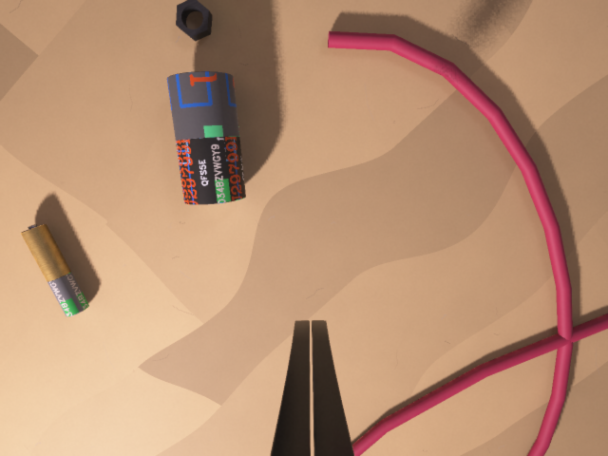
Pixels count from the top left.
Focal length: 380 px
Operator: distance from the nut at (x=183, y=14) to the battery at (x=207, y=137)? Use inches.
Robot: 2.2
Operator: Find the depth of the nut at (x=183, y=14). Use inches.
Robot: 6.1
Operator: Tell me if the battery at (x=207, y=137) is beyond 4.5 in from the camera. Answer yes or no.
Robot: yes
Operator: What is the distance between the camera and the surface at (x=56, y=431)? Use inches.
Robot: 8.0
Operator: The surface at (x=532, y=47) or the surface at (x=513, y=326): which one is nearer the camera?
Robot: surface at (x=532, y=47)
